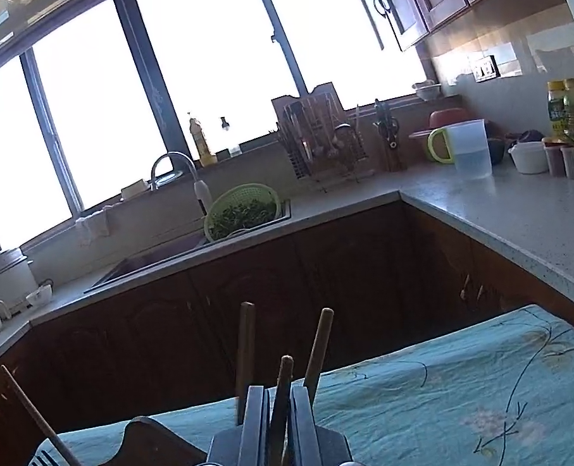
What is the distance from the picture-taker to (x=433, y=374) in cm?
36.8

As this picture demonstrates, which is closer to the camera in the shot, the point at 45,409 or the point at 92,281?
the point at 45,409

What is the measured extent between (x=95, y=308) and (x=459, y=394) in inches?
50.18

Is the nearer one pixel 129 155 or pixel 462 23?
pixel 462 23

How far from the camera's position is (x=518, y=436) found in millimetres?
249

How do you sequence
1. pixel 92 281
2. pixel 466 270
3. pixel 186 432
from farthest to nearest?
pixel 92 281
pixel 466 270
pixel 186 432

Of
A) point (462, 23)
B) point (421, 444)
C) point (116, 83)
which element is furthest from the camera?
point (116, 83)

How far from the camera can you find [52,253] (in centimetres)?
188.6

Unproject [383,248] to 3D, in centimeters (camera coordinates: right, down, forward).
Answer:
(30.5, 4.3, 120.5)

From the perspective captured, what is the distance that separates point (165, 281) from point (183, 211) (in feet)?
2.244

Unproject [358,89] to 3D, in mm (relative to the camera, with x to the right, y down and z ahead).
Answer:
(384, -785, 1988)

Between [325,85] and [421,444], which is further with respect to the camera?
[325,85]

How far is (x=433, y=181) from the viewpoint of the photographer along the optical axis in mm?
1107

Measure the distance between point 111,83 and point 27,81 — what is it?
21.98 inches

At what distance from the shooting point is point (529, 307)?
429 mm

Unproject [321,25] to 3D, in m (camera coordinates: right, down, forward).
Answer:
(0.192, -1.150, 1.921)

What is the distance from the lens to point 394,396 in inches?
14.13

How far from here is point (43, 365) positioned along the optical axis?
1.263 meters

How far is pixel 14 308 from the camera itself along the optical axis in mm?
1416

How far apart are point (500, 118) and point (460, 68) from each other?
0.386 metres

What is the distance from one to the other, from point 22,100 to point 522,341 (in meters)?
2.524

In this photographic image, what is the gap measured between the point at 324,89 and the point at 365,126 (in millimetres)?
266

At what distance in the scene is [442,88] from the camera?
5.940 ft
